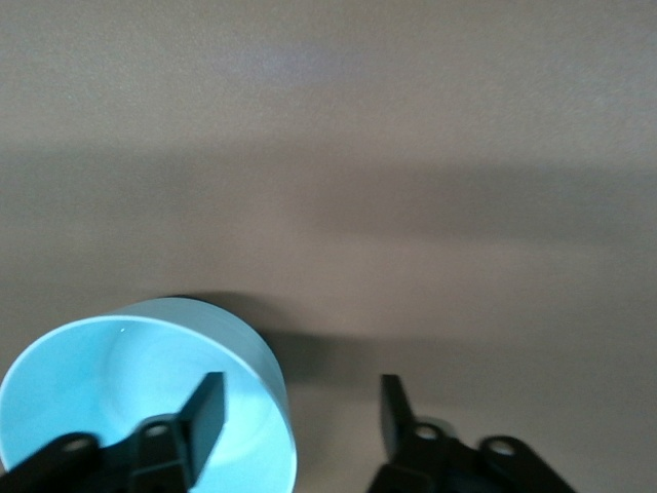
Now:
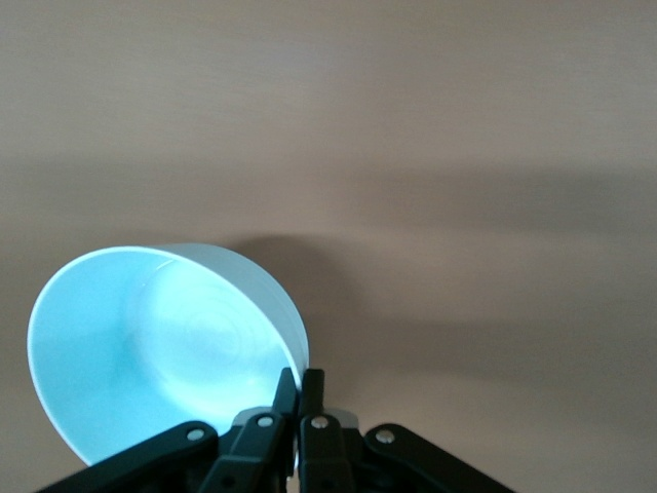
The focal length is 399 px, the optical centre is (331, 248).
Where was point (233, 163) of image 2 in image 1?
[3, 143]
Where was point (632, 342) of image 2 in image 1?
[462, 346]
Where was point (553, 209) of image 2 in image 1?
[365, 198]
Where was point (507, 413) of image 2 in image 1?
[337, 426]
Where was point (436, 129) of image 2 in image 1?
[228, 106]
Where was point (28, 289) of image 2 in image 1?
out of view
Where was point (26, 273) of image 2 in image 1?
out of view
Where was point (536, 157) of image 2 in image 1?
[341, 139]
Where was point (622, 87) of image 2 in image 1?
[426, 61]
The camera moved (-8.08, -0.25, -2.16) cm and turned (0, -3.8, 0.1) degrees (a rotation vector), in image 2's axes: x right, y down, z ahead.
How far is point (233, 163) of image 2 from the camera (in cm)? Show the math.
Match in image 1: (3, 143)
Lens distortion: small
Corrected for the turn = (3, 143) rotated by (0, 3.8, -0.1) degrees = (45, 149)
Parallax in x = 45 - 233 = -188 px
Pixels from centre = 45 - 331 = -286 px
Depth = (focal length * move right - pixels from centre * move ahead) / parallax = (399 * (-8.08) - (-286) * (-2.16)) / (-188) = (-3223.92 - 617.76) / (-188) = -3841.68 / (-188) = 20.4 cm
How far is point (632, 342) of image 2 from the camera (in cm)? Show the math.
Match in image 1: (462, 346)
Lens distortion: small
Corrected for the turn = (462, 346) rotated by (0, 3.8, -0.1) degrees = (492, 348)
Parallax in x = 492 - 632 = -140 px
Pixels from centre = 492 - 331 = 161 px
Depth = (focal length * move right - pixels from centre * move ahead) / parallax = (399 * (-8.08) - 161 * (-2.16)) / (-140) = (-3223.92 - (-347.76)) / (-140) = -2876.16 / (-140) = 20.5 cm
